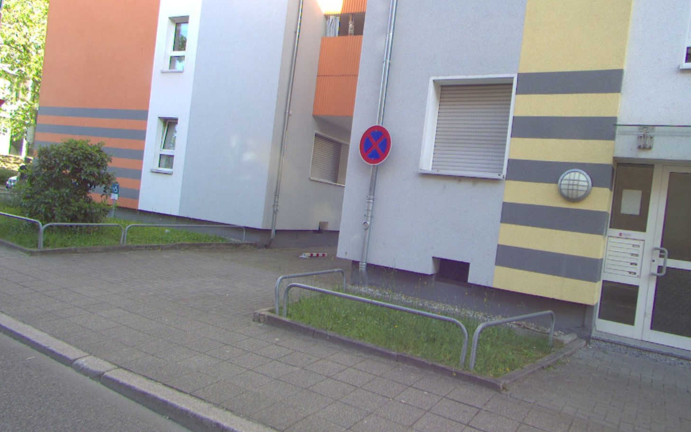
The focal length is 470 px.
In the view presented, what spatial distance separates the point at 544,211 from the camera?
586 cm

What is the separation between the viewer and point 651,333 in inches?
217

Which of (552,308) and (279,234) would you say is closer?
(552,308)

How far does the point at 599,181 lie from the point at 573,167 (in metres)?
0.34

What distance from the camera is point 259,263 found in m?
9.85

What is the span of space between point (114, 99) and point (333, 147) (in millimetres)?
6786

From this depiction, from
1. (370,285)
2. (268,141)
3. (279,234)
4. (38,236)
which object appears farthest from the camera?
(279,234)

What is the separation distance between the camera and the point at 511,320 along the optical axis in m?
6.09

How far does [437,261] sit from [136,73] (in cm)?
1175

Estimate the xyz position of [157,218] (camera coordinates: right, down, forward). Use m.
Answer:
(-5.44, 0.07, 14.14)

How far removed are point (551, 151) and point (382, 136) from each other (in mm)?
2418

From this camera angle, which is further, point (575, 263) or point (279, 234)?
point (279, 234)

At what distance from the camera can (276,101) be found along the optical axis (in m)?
12.0

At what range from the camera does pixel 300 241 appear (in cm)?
1389

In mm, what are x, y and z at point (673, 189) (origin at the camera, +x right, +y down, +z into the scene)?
(3980, -314, 5433)

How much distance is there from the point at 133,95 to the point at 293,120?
5.32 meters

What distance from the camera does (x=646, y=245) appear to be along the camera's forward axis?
18.3ft

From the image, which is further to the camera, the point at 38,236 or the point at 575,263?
the point at 38,236

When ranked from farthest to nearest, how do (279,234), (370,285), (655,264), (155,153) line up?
(155,153) → (279,234) → (370,285) → (655,264)

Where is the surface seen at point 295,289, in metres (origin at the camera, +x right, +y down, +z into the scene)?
(-0.77, 1.12, 7.54)

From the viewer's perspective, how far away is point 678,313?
532cm

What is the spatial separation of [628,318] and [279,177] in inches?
342

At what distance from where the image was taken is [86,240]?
9288mm
